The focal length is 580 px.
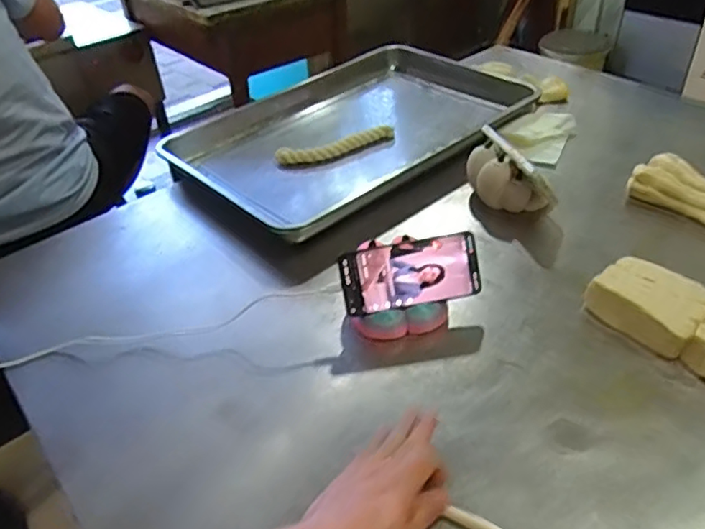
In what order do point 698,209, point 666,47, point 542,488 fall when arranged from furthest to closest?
1. point 666,47
2. point 698,209
3. point 542,488

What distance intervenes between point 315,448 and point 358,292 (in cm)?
18.1

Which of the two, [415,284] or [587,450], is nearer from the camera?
[587,450]

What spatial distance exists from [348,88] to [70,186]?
607mm

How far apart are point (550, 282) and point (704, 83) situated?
1.687 meters

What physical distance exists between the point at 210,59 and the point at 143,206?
55.2 centimetres

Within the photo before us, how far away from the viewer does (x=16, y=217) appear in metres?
1.095

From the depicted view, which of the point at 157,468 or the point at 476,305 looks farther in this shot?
the point at 476,305

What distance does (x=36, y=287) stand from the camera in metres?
0.850

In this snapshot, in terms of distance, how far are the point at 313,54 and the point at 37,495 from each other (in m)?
1.255

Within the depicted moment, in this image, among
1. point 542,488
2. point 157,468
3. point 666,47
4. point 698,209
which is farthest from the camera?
point 666,47

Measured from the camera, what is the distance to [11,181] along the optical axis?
105.6 cm

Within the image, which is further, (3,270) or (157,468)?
(3,270)

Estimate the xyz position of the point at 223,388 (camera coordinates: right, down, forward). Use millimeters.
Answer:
(-140, 135, 628)

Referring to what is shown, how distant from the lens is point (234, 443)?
0.599m

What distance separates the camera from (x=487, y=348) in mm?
653

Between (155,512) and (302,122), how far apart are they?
0.772m

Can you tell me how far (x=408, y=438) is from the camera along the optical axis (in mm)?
537

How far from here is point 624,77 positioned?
2178 mm

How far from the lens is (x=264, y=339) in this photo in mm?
700

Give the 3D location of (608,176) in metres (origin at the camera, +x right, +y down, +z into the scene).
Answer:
(0.415, -0.143, 0.933)

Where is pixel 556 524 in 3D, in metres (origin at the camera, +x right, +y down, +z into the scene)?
(0.174, 0.222, 0.491)

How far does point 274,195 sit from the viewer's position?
37.63 inches
